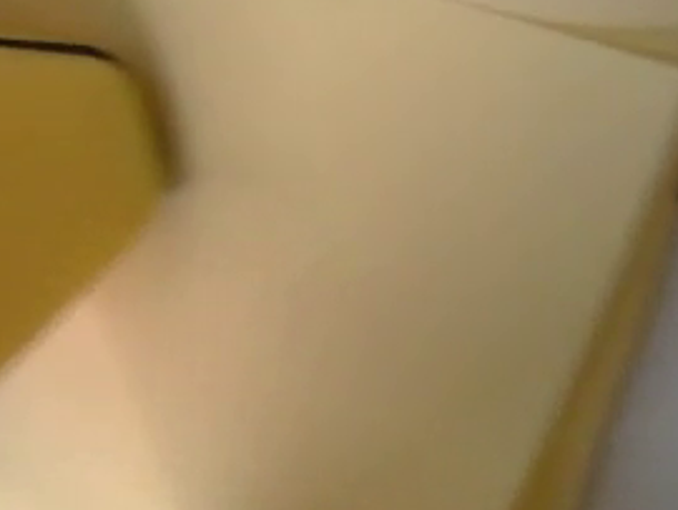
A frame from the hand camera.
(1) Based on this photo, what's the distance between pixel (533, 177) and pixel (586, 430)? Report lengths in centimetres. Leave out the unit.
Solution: 1.9
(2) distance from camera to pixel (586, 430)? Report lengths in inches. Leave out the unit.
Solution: 3.0
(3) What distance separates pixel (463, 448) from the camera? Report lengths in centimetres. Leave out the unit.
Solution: 8.3
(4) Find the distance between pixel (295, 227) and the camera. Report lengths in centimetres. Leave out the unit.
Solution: 8.8
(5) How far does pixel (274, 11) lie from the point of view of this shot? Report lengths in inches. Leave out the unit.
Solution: 3.3
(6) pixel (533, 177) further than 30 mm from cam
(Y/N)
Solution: Y.
